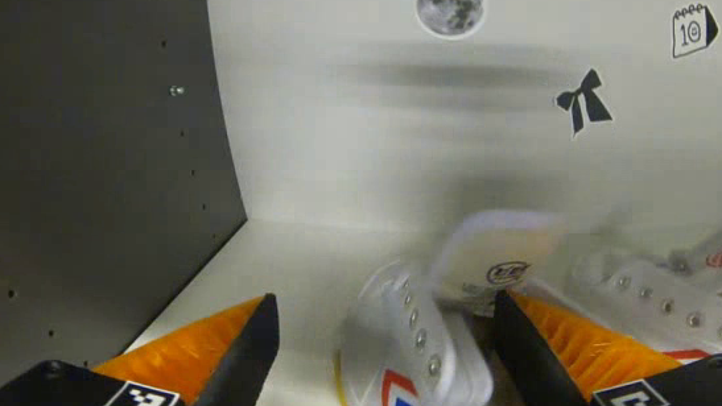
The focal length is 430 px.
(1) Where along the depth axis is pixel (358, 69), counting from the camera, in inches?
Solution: 9.7
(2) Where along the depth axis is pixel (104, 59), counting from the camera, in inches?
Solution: 6.4
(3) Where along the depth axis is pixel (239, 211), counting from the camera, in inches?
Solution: 13.3
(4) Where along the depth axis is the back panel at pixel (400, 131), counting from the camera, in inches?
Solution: 10.7
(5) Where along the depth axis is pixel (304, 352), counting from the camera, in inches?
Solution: 8.5
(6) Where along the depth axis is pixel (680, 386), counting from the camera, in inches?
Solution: 2.7
